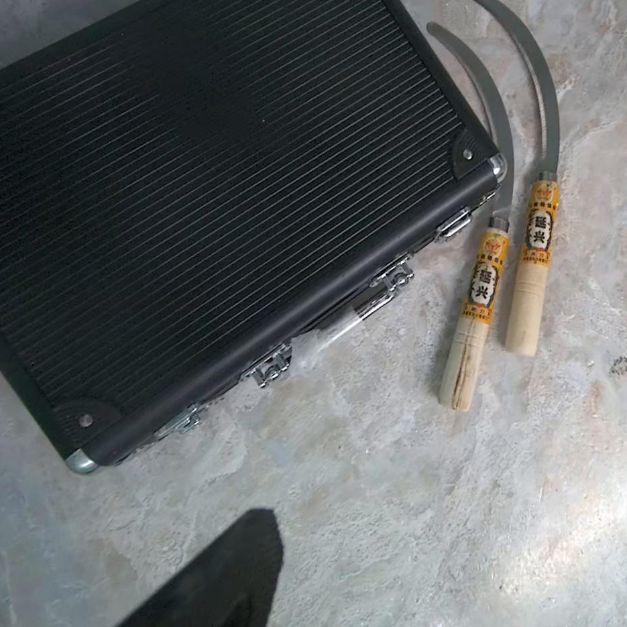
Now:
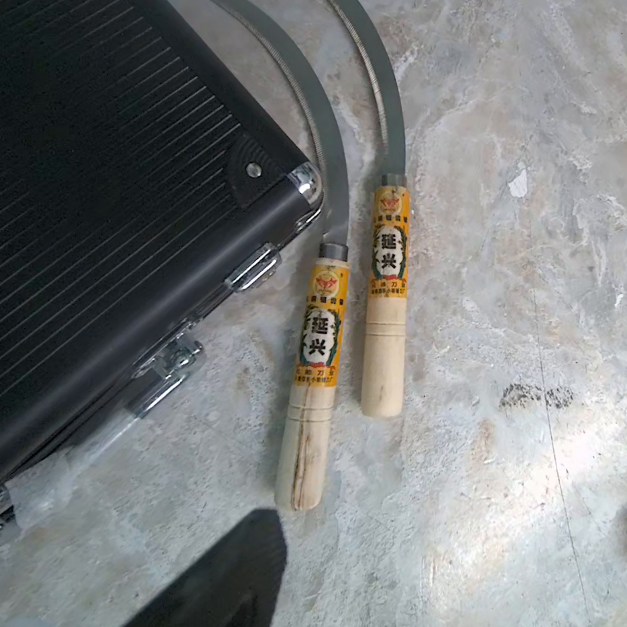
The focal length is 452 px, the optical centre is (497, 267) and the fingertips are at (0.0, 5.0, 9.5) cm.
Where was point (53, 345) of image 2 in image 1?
[339, 250]
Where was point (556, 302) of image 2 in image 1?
out of view
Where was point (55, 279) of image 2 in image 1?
[344, 209]
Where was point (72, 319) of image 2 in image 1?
[350, 236]
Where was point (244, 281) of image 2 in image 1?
[448, 230]
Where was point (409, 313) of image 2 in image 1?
[547, 282]
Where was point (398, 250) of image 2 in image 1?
[547, 230]
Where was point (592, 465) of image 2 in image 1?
out of view
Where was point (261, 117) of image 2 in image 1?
[474, 119]
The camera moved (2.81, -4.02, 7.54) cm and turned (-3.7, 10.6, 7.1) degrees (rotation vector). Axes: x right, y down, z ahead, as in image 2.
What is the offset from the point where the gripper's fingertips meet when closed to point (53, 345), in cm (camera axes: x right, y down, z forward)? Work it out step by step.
Same point in image 1: (339, 250)
Lens distortion: small
Without the rotation = (339, 250) rotated by (3.7, -10.6, -7.1) degrees = (234, 245)
Parallax in x = 234 - 53 = 181 px
Pixels from centre = 234 - 497 = -263 px
Depth = (focal length × move right - pixels from centre × move ahead) / parallax = (452 × 2.81 - (-263) × 7.54) / 181 = (1270.12 - (-1983.02)) / 181 = 3253.14 / 181 = 18.0 cm
Right of the camera ≈ -17.7 cm
Down from the camera ≈ 2.9 cm
From the fingertips = (right, down, depth) - fingertips = (-17.7, 2.9, 18.0) - (0.0, 5.0, 9.5) = (-17.7, -2.1, 8.5) cm
If I closed now, would that point be between the fingertips? no
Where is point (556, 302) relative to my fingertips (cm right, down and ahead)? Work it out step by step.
Same point in image 1: out of view, so can't triangulate
Depth ≈ 32.9 cm
Right of the camera ≈ 4.3 cm
Down from the camera ≈ 2.3 cm
From the fingertips = (right, down, depth) - fingertips = (4.3, 2.3, 32.9) - (0.0, 5.0, 9.5) = (4.3, -2.7, 23.4) cm
If I closed now, would that point be between the fingertips? no
